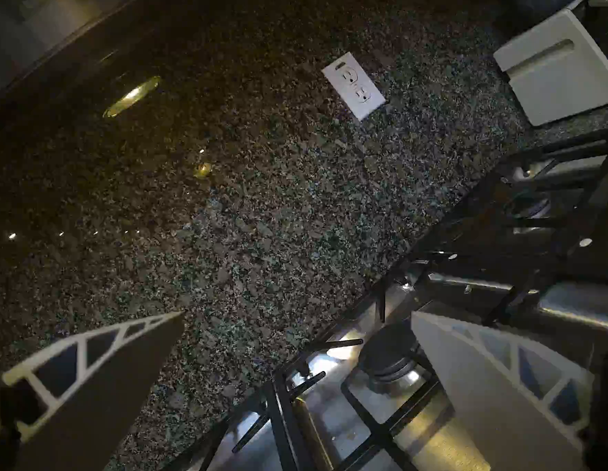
Pixel (x=457, y=1) has a depth from the camera of 634 mm.
Pixel (x=314, y=427) has a depth from the camera of 363 mm.
Pixel (x=115, y=424) has a depth from the camera of 76 mm.
Pixel (x=191, y=121) has a depth from the camera of 516 mm.
Pixel (x=216, y=184) has a depth from the camera of 528 mm.
Pixel (x=577, y=276) has a depth from the camera of 278 mm.
